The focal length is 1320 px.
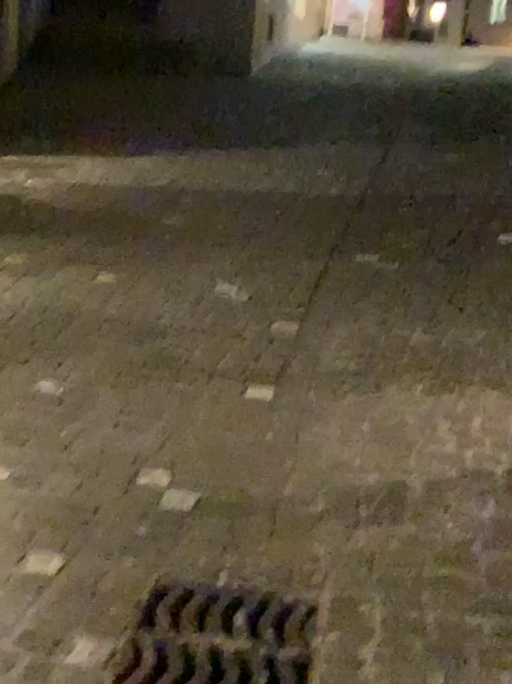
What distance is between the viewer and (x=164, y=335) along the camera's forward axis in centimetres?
452

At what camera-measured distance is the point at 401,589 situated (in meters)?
2.90

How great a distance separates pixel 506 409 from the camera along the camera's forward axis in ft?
13.0

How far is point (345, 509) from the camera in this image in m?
3.31

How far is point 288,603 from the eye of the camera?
285cm

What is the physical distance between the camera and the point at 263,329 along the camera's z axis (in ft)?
15.2

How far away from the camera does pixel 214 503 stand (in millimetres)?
3313
